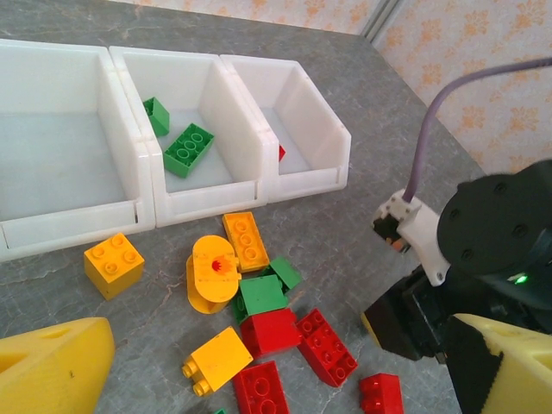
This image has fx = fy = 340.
Suppose a robot labels objects in order along a horizontal pass, and the orange-yellow brick seen at (114, 265) gets an earlier label than the green brick seen at (260, 295). Did it start at the right or left?
Options: right | left
left

Moving the center of a region of interest from the green brick seen at (260, 295) over to the orange-yellow brick seen at (114, 265), is the horizontal move to the right or left?
Options: right | left
left

